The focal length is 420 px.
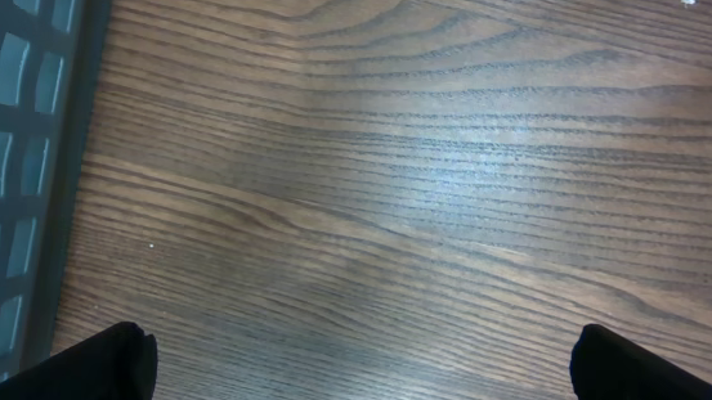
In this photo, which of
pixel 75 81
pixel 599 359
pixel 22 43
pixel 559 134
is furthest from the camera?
pixel 559 134

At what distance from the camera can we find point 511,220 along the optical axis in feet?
0.759

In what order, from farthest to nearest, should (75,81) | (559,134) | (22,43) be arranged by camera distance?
(559,134)
(75,81)
(22,43)

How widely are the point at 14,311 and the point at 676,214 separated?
0.335m

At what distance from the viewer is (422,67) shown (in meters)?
0.229

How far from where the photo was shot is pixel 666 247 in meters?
0.231

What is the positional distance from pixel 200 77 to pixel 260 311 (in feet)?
0.442

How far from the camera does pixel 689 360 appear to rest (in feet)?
0.764

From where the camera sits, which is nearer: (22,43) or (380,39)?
(22,43)

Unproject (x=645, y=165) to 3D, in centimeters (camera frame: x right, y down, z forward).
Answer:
(15.9, -1.9, 23.0)

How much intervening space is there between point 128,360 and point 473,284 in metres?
0.186

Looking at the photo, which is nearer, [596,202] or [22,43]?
[22,43]

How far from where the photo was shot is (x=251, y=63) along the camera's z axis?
0.230 meters

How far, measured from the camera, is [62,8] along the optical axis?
0.175m

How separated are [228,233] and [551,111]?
0.191 meters

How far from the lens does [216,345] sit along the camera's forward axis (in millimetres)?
235

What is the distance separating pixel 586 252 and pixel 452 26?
0.145 meters

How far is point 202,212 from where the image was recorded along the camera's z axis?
23.3cm

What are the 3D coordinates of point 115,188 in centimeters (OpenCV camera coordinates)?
(-13.6, -0.7, 23.2)

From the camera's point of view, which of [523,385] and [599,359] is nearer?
[599,359]

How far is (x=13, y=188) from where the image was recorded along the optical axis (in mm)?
168

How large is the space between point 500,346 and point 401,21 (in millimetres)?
188

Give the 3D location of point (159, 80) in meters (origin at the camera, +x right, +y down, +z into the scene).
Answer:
(-0.110, -0.067, 0.230)
